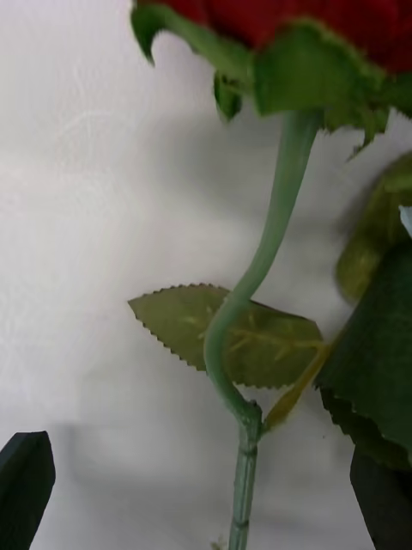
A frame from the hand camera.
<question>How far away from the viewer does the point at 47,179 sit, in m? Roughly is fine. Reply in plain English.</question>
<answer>Measured from the camera, the point at 47,179 is 0.10 metres away.</answer>
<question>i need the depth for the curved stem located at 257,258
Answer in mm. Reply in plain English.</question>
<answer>Looking through the camera, the curved stem located at 257,258 is about 106 millimetres away.</answer>
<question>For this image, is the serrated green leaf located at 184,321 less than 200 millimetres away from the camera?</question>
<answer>yes</answer>
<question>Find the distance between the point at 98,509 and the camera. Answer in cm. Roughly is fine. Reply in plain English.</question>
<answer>The point at 98,509 lies at roughly 12 centimetres from the camera.</answer>
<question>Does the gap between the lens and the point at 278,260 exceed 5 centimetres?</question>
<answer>yes</answer>
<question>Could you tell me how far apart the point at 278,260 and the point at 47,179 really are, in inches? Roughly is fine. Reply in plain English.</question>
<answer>The direct distance between the point at 278,260 and the point at 47,179 works out to 3 inches.</answer>
